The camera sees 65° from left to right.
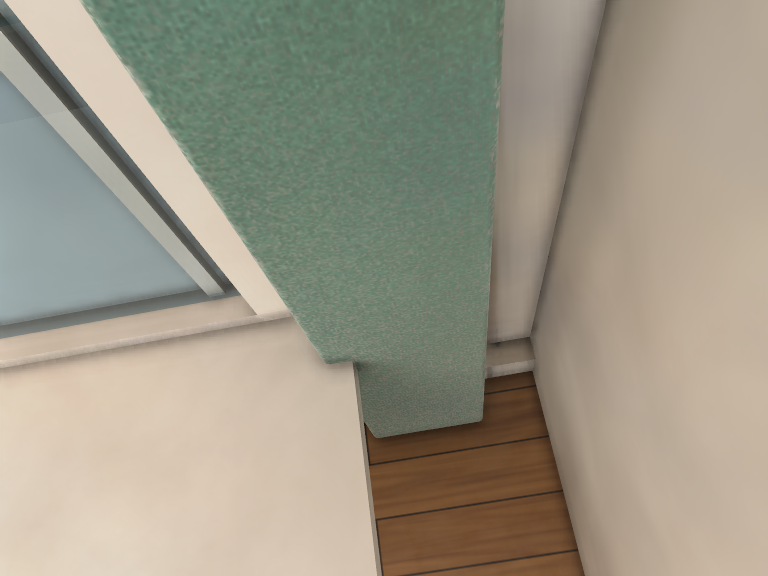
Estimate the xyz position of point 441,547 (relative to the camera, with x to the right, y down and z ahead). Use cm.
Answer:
(13.4, 60.5, 140.9)

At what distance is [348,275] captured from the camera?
746mm

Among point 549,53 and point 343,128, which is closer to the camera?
point 343,128

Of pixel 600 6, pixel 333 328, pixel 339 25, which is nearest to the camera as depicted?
pixel 339 25

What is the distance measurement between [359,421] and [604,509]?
46.5 centimetres

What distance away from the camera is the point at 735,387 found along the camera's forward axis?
0.510 meters

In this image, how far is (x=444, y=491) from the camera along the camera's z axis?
1.462m

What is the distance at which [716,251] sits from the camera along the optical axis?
501mm

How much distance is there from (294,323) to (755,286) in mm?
745

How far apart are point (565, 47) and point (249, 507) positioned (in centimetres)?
77.6

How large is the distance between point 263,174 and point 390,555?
1.137 m

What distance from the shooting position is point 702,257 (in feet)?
1.730

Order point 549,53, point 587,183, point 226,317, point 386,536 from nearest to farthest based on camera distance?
point 549,53 < point 587,183 < point 226,317 < point 386,536

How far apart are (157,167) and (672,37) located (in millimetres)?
528

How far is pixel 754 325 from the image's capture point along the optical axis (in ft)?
1.520

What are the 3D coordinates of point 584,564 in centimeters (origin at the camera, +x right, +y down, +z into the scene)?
(44.0, 60.7, 132.7)

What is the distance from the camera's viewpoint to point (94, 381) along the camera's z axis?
1057 millimetres

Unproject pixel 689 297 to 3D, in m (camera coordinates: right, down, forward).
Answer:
(0.287, 0.009, 0.567)

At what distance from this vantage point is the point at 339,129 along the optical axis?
0.514 metres

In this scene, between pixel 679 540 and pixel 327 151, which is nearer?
pixel 327 151

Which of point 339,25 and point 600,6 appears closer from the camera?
point 339,25

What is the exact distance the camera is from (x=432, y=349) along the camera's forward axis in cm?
101.5

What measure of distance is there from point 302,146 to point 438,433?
113.1cm
